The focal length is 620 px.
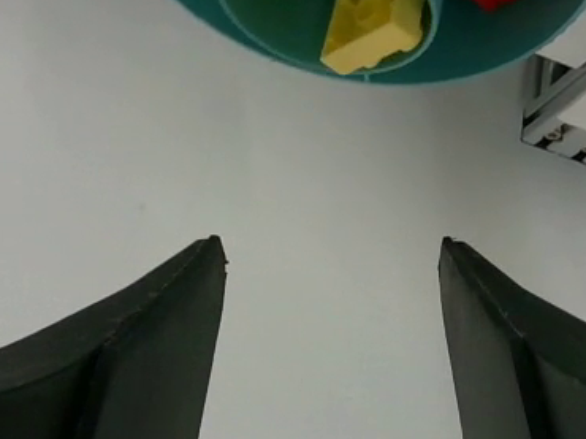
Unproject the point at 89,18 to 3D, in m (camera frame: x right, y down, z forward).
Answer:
(-0.122, -0.122, 0.381)

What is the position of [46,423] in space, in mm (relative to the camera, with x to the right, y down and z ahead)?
(-26, 21, 69)

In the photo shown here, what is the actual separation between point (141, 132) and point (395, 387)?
0.214 metres

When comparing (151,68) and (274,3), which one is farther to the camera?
(151,68)

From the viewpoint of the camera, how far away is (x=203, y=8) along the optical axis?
0.225 meters

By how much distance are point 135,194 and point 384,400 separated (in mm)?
189

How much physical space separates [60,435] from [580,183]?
430mm

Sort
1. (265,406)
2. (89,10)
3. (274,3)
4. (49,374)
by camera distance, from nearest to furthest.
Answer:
1. (49,374)
2. (274,3)
3. (265,406)
4. (89,10)

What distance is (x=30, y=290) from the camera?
34.5 centimetres

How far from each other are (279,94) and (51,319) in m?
0.185

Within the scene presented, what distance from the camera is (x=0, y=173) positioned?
0.356 metres

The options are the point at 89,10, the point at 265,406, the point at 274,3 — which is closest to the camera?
the point at 274,3

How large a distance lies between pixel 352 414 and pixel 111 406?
299 mm

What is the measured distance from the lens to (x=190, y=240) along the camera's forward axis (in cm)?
36.9

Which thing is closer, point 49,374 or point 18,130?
point 49,374

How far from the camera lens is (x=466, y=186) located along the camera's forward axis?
1.352 ft

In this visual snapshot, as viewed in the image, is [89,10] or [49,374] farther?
[89,10]

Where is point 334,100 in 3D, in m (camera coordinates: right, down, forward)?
(0.028, -0.079, 0.405)

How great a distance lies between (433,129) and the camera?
0.415 meters

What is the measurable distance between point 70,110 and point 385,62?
0.245m

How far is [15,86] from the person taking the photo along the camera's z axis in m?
0.366

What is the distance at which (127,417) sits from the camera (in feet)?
0.301

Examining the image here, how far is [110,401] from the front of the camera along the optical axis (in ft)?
0.281
